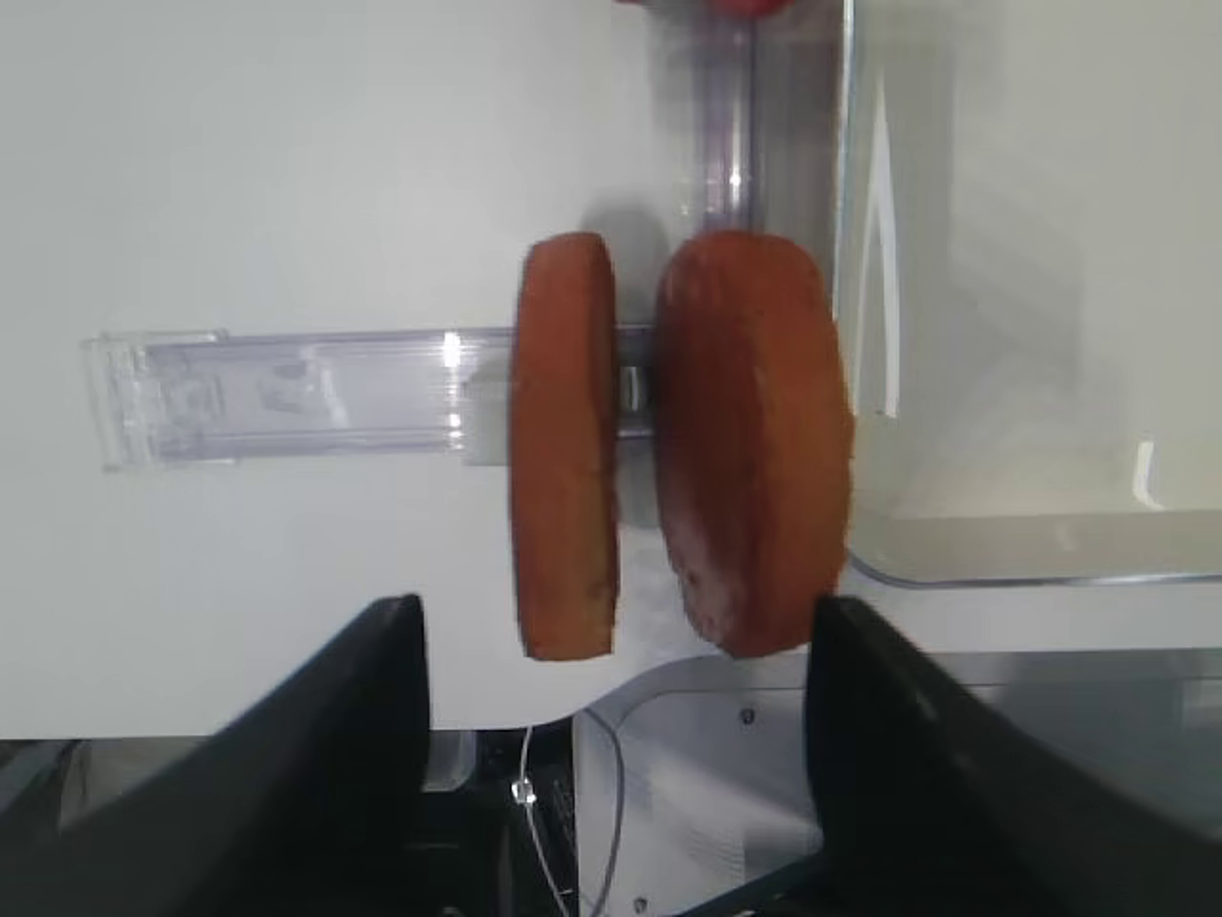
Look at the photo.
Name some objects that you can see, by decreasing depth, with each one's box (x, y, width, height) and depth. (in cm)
clear plastic container: [84, 329, 565, 141], 26.6 cm
clear plastic container: [836, 0, 386, 585], 25.8 cm

